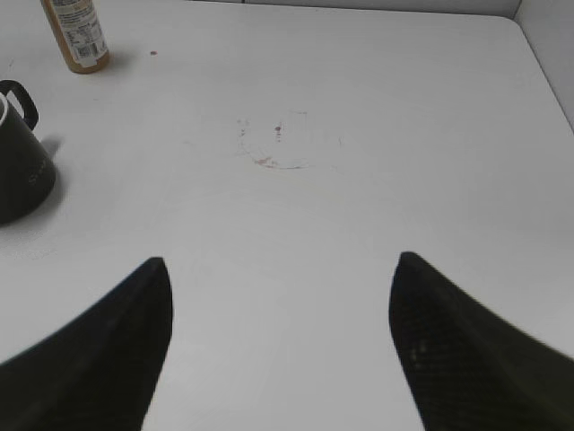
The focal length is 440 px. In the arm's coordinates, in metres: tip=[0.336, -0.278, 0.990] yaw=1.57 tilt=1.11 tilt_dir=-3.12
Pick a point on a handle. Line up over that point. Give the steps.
Handle: at (9, 85)
Spot straight below the gripper: below the picture
Gap right in the picture ~ -0.262 m
Gap up in the picture ~ 0.300 m
Picture right, in the arm's axes = (cos(yaw), sin(yaw)) = (cos(1.57), sin(1.57)) = (0.001, 1.000)
Picture up, in the arm's axes = (-sin(yaw), cos(yaw)) = (-1.000, 0.001)
Move = gap right * picture right + gap up * picture up = -0.262 * (0.001, 1.000) + 0.300 * (-1.000, 0.001) = (-0.300, -0.262) m
Target = tip + move = (0.336, -0.278) + (-0.300, -0.262) = (0.036, -0.540) m
Distance to move = sqrt((-0.300)**2 + (-0.262)**2) = 0.398 m
Lined up to begin with (within 0.02 m)? 0.398 >= 0.02, so no
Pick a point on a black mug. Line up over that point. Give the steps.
Black mug: at (27, 166)
Spot straight below the gripper: below the picture
Gap right in the picture ~ -0.216 m
Gap up in the picture ~ 0.203 m
Picture right, in the arm's axes = (cos(yaw), sin(yaw)) = (cos(1.57), sin(1.57)) = (0.001, 1.000)
Picture up, in the arm's axes = (-sin(yaw), cos(yaw)) = (-1.000, 0.001)
Move = gap right * picture right + gap up * picture up = -0.216 * (0.001, 1.000) + 0.203 * (-1.000, 0.001) = (-0.203, -0.216) m
Target = tip + move = (0.336, -0.278) + (-0.203, -0.216) = (0.133, -0.494) m
Distance to move = sqrt((-0.203)**2 + (-0.216)**2) = 0.296 m
Lined up to begin with (within 0.02 m)? 0.296 >= 0.02, so no
